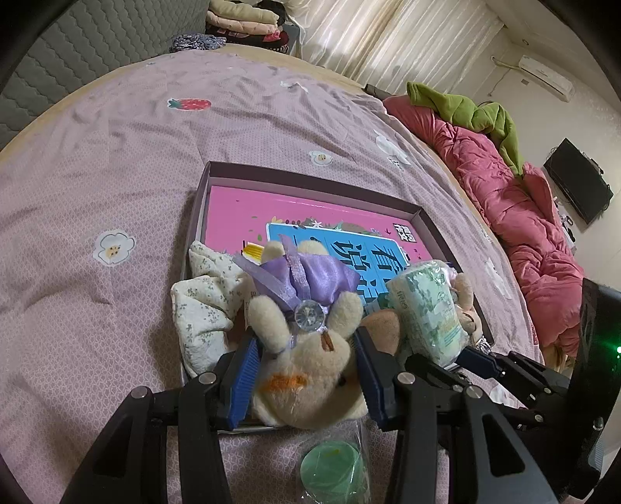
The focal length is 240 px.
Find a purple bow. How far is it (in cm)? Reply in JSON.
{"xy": [294, 277], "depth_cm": 11.6}
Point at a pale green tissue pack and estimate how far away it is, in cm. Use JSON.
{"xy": [421, 300], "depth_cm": 14.8}
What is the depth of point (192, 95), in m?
0.30
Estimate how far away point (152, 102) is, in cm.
25.0
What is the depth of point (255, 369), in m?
0.10
